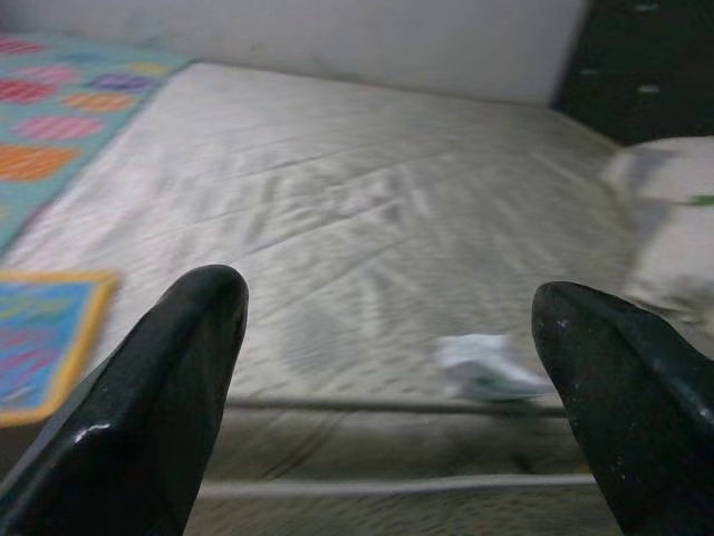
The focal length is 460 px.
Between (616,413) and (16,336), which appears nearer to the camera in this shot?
(616,413)

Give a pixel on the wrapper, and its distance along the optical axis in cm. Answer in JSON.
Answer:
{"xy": [490, 366], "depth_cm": 39.4}

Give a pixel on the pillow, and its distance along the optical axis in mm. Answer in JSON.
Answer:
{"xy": [672, 225], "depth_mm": 579}

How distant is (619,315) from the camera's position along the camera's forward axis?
7.6cm

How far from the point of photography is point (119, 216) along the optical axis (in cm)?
56.9

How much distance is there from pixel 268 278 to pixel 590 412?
1.460ft

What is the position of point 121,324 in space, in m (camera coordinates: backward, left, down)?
(-0.413, 0.221, 0.052)

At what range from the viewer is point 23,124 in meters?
0.767

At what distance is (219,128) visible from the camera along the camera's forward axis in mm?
890

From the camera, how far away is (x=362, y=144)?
3.096ft

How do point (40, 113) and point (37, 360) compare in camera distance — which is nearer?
point (37, 360)

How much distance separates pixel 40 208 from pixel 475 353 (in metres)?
0.542

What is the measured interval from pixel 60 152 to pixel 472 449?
0.729 meters

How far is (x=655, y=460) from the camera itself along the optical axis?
0.210ft

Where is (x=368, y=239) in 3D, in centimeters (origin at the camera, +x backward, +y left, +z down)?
(-60.7, -0.8, -3.8)

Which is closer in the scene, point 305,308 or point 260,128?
point 305,308

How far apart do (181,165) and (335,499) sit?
0.564 metres

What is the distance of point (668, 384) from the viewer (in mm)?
62

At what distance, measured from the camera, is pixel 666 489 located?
62mm
